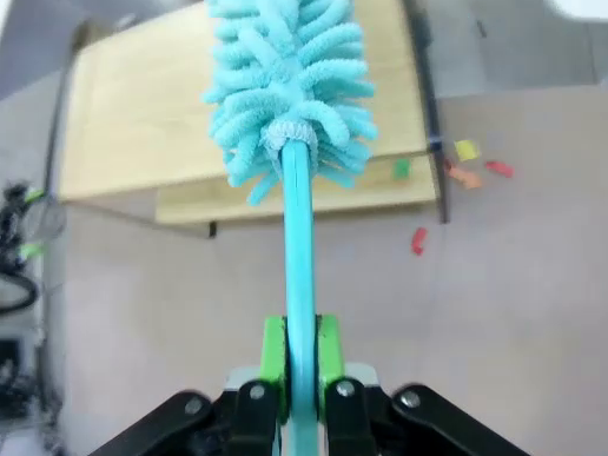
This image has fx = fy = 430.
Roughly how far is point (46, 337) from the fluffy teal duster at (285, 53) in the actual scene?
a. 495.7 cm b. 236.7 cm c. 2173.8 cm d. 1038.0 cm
b
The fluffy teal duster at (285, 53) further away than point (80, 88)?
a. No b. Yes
a
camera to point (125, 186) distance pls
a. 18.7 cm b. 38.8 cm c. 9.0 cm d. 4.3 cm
b
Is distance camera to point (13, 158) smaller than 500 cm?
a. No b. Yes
b
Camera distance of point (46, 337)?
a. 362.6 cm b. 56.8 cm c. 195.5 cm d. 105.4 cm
c
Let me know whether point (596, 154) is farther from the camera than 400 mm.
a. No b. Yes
b
